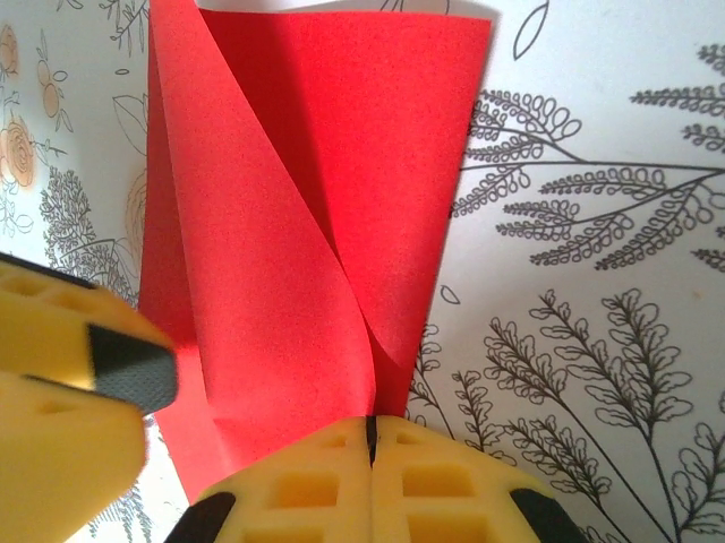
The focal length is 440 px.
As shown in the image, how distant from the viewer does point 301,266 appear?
93mm

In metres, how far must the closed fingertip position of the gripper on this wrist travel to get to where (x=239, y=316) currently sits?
0.042

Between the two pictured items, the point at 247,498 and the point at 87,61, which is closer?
the point at 247,498

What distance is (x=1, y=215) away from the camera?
211 mm

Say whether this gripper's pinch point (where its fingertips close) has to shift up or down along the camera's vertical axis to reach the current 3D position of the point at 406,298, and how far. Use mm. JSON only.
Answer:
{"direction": "up", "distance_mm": 31}

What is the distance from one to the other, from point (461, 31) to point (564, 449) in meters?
0.069

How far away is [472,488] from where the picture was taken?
0.068 metres

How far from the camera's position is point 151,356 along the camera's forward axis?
108mm

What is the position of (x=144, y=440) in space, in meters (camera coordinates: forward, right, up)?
(0.084, -0.042, -0.033)

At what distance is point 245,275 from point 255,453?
4.8 centimetres

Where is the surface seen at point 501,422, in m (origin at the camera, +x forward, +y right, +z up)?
(0.078, 0.024, -0.027)

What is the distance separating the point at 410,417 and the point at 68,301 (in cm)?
9.2

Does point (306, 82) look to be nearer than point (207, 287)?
Yes

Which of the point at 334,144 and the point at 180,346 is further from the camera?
the point at 180,346

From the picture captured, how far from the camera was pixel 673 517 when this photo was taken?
0.212 ft

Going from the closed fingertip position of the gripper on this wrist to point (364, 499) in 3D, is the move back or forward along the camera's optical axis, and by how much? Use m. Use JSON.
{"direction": "back", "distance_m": 0.032}

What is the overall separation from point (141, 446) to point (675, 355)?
9.2 cm

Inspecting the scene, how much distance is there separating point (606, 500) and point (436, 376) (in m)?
0.033

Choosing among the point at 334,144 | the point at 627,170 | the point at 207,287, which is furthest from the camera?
the point at 207,287

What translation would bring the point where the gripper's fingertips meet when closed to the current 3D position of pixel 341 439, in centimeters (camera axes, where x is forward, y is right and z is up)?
(-1.3, -0.6, 0.5)

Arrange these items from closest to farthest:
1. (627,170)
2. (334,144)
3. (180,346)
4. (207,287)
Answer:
(627,170) < (334,144) < (207,287) < (180,346)

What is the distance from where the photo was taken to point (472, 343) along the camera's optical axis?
0.079 m

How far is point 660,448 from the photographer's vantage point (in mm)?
64

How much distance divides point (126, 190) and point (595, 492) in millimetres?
145

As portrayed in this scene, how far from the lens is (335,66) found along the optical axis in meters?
0.081

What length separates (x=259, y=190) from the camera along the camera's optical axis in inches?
3.70

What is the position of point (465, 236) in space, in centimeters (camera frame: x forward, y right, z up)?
(7.6, 1.7, 0.6)
